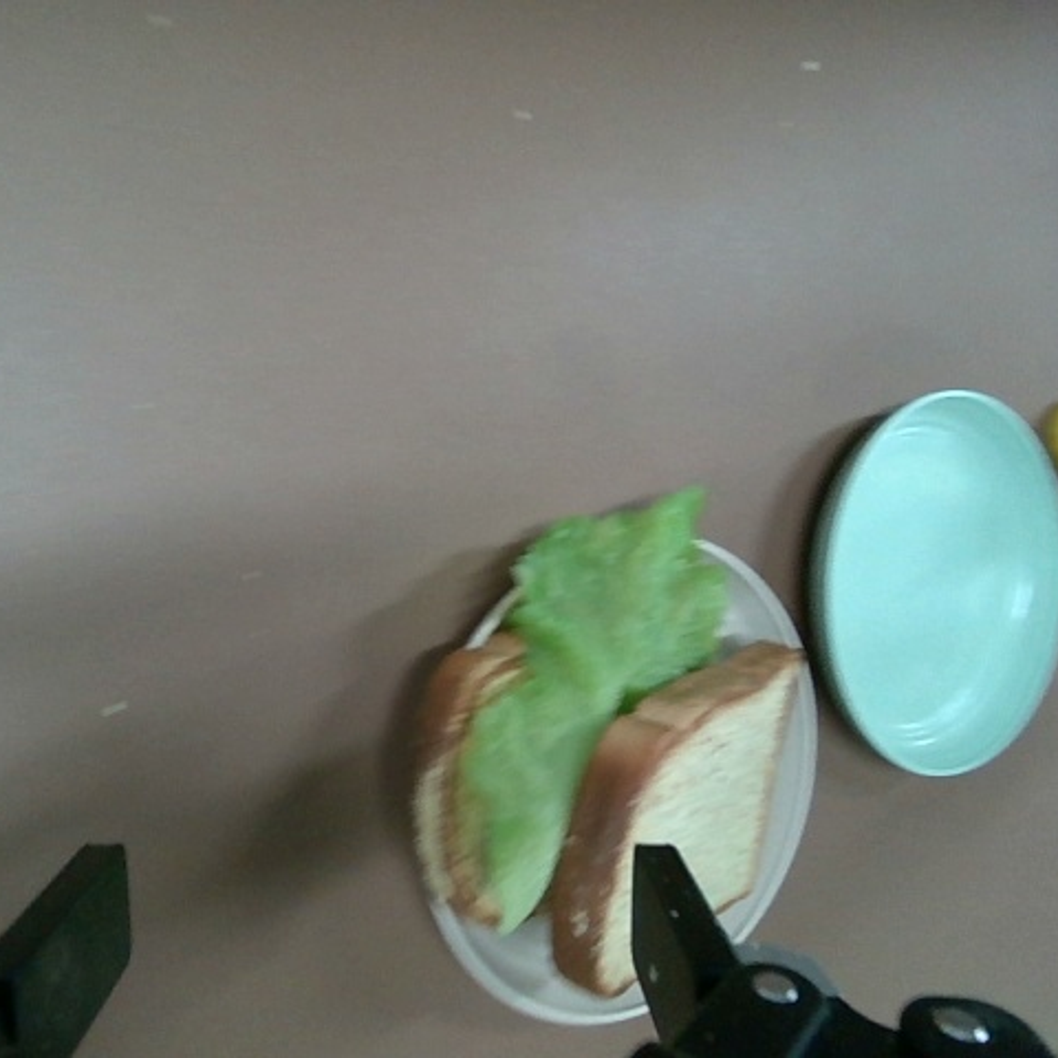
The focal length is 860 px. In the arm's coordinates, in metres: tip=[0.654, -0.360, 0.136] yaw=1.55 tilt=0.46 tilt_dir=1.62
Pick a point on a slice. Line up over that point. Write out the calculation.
Slice: at (682, 770)
Spot straight below the gripper: (220, 698)
Gap right in the picture ~ 0.145 m
Gap up in the picture ~ -0.028 m
Picture right, in the arm's axes = (cos(yaw), sin(yaw)) = (cos(1.55), sin(1.55)) = (0.021, 1.000)
Picture up, in the arm's axes = (-sin(yaw), cos(yaw)) = (-1.000, 0.021)
Move = gap right * picture right + gap up * picture up = 0.145 * (0.021, 1.000) + (-0.028) * (-1.000, 0.021) = (0.031, 0.144) m
Goal = tip + move = (0.654, -0.360) + (0.031, 0.144) = (0.685, -0.216) m
Length of the move = sqrt(0.031**2 + 0.144**2) = 0.147 m
Already lined up (within 0.02 m)? 0.147 >= 0.02, so no
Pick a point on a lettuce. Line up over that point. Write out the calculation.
Lettuce: at (618, 611)
Spot straight below the gripper: (220, 698)
Gap right in the picture ~ 0.135 m
Gap up in the picture ~ 0.026 m
Picture right, in the arm's axes = (cos(yaw), sin(yaw)) = (cos(1.55), sin(1.55)) = (0.021, 1.000)
Picture up, in the arm's axes = (-sin(yaw), cos(yaw)) = (-1.000, 0.021)
Move = gap right * picture right + gap up * picture up = 0.135 * (0.021, 1.000) + 0.026 * (-1.000, 0.021) = (-0.023, 0.136) m
Goal = tip + move = (0.654, -0.360) + (-0.023, 0.136) = (0.631, -0.224) m
Length of the move = sqrt((-0.023)**2 + 0.136**2) = 0.138 m
Already lined up (within 0.02 m)? 0.138 >= 0.02, so no
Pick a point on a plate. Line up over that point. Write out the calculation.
Plate: at (942, 549)
Spot straight below the gripper: (220, 698)
Gap right in the picture ~ 0.394 m
Gap up in the picture ~ 0.033 m
Picture right, in the arm's axes = (cos(yaw), sin(yaw)) = (cos(1.55), sin(1.55)) = (0.021, 1.000)
Picture up, in the arm's axes = (-sin(yaw), cos(yaw)) = (-1.000, 0.021)
Move = gap right * picture right + gap up * picture up = 0.394 * (0.021, 1.000) + 0.033 * (-1.000, 0.021) = (-0.025, 0.395) m
Goal = tip + move = (0.654, -0.360) + (-0.025, 0.395) = (0.629, 0.035) m
Length of the move = sqrt((-0.025)**2 + 0.395**2) = 0.396 m
Already lined up (within 0.02 m)? 0.396 >= 0.02, so no
